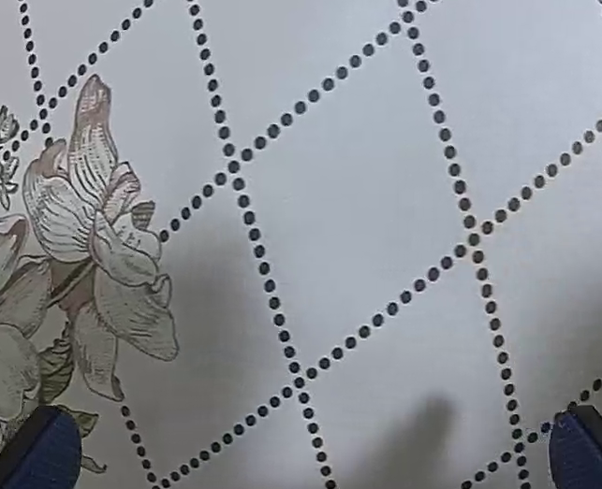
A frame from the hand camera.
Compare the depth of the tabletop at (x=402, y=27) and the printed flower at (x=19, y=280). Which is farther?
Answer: the printed flower
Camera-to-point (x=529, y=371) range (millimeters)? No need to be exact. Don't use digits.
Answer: one hundred fifty millimetres
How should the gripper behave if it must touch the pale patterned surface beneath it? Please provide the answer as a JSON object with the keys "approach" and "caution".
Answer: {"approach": "Lower slowly and make only light contact.", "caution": "Avoid pressing hard or dragging the fingertips, as this could mark or crease the surface."}
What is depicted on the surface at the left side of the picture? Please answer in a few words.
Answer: A printed flower.
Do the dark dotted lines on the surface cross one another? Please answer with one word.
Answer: Yes
